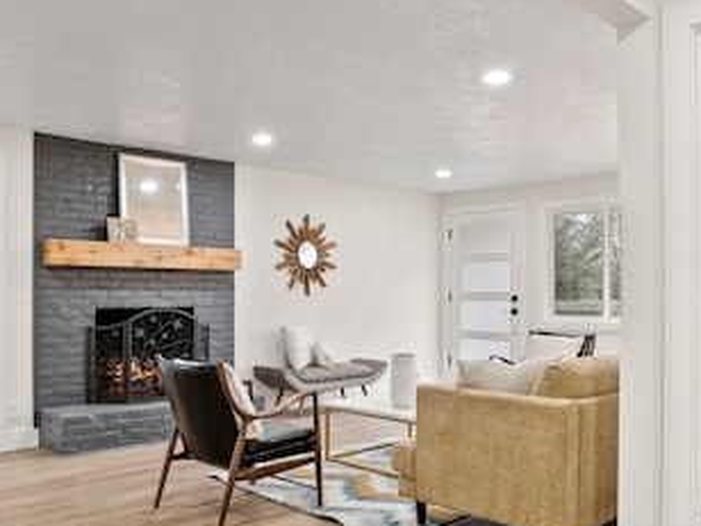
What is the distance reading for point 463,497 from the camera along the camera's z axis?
317cm

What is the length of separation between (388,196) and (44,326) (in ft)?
13.2

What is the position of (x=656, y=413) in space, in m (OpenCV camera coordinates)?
(1.02, 0.51, 2.47)

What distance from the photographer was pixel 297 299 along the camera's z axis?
7037mm

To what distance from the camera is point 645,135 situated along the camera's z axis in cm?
252

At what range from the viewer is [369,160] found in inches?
254

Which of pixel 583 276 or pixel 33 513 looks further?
pixel 583 276

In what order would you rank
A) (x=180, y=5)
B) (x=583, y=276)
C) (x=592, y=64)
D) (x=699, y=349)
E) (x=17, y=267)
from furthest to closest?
1. (x=583, y=276)
2. (x=17, y=267)
3. (x=592, y=64)
4. (x=180, y=5)
5. (x=699, y=349)

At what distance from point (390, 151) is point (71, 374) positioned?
3080 millimetres

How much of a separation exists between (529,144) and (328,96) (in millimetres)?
2062

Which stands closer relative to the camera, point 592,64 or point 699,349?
point 699,349

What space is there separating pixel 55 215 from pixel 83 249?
0.33 m

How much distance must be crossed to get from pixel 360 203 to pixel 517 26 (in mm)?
4493

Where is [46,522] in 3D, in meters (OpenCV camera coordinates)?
(-1.47, 1.26, 3.36)

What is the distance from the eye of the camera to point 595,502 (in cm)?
296

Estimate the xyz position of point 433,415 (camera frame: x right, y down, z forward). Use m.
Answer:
(0.37, 0.70, 3.29)

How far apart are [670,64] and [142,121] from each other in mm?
3485

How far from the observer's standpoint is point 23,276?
512cm

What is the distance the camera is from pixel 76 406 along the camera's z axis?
524 cm

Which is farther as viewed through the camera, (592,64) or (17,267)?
(17,267)

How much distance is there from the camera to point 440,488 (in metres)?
3.27

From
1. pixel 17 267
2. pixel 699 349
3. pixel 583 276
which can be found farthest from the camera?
pixel 583 276

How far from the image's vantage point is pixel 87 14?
121 inches
